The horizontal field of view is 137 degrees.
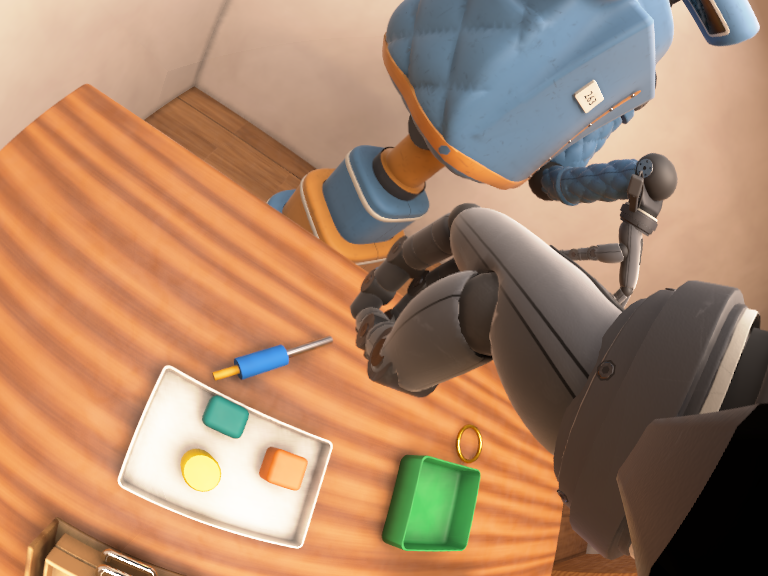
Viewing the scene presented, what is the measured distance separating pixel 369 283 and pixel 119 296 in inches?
11.85

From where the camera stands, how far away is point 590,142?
0.526 meters

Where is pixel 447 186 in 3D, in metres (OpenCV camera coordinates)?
(0.316, -0.505, 1.518)

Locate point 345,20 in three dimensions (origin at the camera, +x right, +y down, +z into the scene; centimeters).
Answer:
(-15.2, -105.9, 95.2)

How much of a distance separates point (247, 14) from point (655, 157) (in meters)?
1.546

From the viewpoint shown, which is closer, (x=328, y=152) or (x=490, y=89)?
(x=490, y=89)

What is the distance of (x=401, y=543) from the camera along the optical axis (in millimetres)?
319

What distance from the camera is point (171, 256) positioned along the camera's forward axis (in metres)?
0.326

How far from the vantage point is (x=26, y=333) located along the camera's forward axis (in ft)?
0.597

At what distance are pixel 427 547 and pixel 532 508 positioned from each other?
383 mm

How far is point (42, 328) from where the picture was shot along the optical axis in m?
0.198

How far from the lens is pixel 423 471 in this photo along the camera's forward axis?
0.434 m

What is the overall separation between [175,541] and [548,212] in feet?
5.801

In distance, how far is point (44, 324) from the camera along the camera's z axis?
0.658 feet

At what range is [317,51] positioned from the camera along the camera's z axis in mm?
1081

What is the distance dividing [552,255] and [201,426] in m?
0.353

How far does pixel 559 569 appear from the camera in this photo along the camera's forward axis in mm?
1500

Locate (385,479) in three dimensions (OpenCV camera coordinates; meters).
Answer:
(0.002, 0.269, 0.395)

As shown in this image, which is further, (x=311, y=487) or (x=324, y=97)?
(x=324, y=97)

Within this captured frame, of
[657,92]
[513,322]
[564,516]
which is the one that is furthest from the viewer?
[564,516]

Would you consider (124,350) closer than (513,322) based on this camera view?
No

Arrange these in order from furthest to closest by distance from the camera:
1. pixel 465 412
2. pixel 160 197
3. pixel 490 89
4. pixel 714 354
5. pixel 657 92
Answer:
pixel 657 92, pixel 465 412, pixel 160 197, pixel 490 89, pixel 714 354

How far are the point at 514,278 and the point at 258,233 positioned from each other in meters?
0.401
